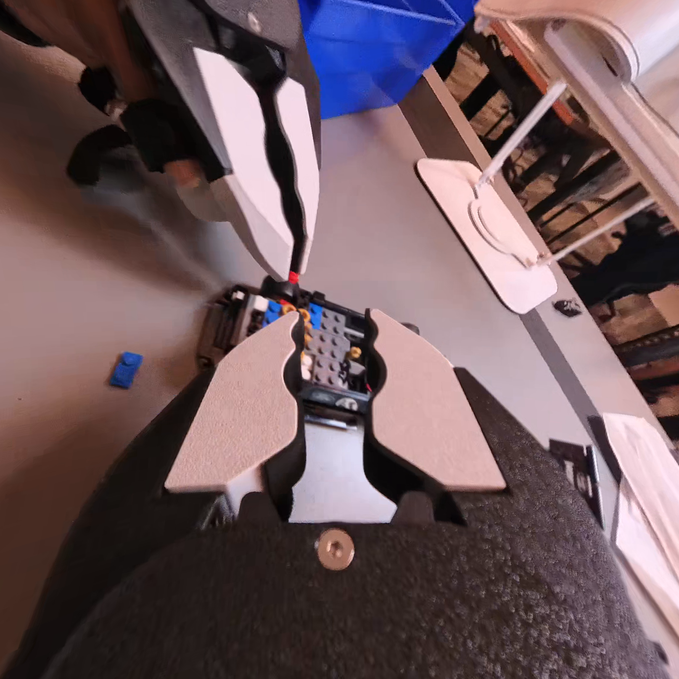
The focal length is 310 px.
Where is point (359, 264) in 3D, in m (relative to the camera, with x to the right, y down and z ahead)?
(0.017, -0.063, 0.254)

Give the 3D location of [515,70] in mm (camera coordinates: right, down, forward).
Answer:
(841, -1289, 1451)

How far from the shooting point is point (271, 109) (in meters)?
0.14

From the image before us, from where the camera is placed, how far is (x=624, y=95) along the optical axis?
0.794 feet

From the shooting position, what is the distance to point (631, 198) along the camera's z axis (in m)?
3.10

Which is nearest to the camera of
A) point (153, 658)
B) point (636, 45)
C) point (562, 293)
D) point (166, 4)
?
point (153, 658)

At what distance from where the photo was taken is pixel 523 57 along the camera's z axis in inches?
51.84

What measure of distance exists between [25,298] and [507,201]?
0.57 metres

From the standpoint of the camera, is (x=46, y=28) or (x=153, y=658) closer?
(x=153, y=658)

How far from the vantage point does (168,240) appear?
7.08 inches

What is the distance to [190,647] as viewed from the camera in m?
0.04

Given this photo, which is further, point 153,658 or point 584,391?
point 584,391

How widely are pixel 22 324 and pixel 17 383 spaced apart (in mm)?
27

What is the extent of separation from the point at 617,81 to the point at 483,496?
14.06 inches

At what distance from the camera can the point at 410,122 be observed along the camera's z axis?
422 millimetres

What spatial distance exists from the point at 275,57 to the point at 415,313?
19.2 centimetres

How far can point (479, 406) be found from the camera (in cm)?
8.2

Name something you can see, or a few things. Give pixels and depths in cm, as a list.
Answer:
- lego car [325,348]: 17.3 cm
- blue bin [373,39]: 25.0 cm
